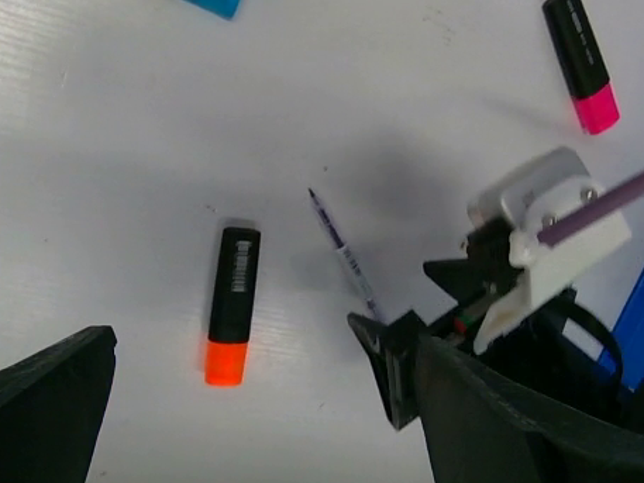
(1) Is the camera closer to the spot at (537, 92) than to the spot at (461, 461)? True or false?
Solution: false
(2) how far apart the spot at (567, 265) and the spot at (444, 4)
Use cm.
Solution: 21.5
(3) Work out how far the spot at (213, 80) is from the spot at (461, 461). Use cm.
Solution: 26.0
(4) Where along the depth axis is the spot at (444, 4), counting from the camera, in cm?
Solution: 35.8
